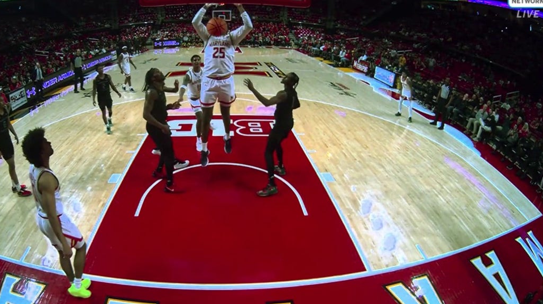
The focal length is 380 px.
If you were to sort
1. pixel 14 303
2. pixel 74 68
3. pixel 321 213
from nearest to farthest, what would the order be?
pixel 14 303
pixel 321 213
pixel 74 68

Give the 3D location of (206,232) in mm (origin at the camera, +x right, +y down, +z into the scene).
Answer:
(-899, 1111, 5158)

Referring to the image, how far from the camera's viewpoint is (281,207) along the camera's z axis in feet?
19.2

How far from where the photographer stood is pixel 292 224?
545cm

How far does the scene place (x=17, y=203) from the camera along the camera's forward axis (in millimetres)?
5815

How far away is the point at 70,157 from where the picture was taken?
762 cm

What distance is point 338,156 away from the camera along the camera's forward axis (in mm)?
8098

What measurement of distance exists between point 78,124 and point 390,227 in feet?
26.9

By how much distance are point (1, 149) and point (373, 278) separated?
5628 mm

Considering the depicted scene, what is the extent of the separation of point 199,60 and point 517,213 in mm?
6200

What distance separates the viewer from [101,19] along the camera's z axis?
3216cm

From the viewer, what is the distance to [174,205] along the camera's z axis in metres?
5.78

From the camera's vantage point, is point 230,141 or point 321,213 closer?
point 321,213

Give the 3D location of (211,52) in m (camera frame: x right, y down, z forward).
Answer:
(-0.94, -1.54, 5.85)

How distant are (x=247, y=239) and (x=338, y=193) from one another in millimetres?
2069

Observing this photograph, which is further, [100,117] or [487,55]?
[487,55]

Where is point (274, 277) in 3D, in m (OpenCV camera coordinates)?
(0.03, 1.45, 4.37)

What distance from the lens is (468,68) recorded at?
1987cm

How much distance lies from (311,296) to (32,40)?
27.3 m

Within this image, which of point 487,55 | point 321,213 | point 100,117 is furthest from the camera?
point 487,55

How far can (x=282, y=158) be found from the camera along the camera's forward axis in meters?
7.34

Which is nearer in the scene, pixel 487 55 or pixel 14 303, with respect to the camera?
pixel 14 303

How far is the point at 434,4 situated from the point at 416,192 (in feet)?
81.6
